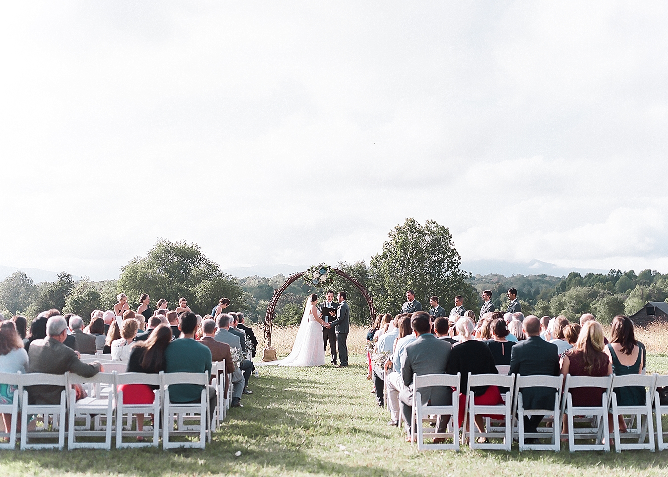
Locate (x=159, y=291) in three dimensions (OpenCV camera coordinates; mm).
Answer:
(-18622, 5702, 64188)

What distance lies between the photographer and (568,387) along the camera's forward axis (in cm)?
658

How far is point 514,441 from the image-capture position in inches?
282

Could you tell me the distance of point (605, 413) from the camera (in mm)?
6613

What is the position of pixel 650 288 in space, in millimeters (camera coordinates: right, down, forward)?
(40500, 6461, 77062)

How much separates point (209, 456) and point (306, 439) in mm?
1357

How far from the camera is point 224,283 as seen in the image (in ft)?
205

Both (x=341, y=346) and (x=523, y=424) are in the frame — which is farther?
(x=341, y=346)

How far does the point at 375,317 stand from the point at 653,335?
1162 centimetres

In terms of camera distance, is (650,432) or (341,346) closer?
(650,432)

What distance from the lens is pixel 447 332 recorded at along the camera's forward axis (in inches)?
322

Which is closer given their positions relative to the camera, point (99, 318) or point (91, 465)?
point (91, 465)

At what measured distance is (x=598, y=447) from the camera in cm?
665

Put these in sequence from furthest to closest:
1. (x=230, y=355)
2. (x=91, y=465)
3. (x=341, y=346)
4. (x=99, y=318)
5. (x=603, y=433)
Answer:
1. (x=341, y=346)
2. (x=99, y=318)
3. (x=230, y=355)
4. (x=603, y=433)
5. (x=91, y=465)

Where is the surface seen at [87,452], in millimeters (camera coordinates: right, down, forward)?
(-2576, 2233, 6273)

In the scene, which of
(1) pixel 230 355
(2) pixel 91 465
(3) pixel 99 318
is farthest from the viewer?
(3) pixel 99 318

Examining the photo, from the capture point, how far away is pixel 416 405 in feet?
22.1

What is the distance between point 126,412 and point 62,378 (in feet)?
2.50

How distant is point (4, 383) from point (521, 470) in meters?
5.38

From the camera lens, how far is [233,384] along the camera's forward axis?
9.96 m

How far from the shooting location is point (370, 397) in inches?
431

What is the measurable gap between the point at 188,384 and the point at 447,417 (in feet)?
10.0

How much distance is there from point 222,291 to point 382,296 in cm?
2230
